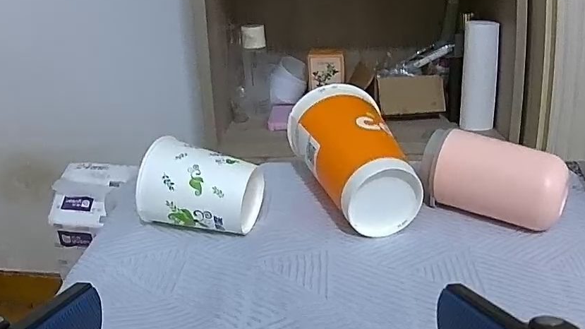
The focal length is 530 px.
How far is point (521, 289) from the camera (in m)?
0.305
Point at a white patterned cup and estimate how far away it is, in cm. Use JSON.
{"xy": [184, 186], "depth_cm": 37.3}
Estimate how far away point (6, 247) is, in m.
1.363
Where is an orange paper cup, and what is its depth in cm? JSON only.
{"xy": [336, 129], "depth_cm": 41.0}
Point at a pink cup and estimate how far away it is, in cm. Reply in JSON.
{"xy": [513, 183], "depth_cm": 35.9}
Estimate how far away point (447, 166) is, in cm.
38.7
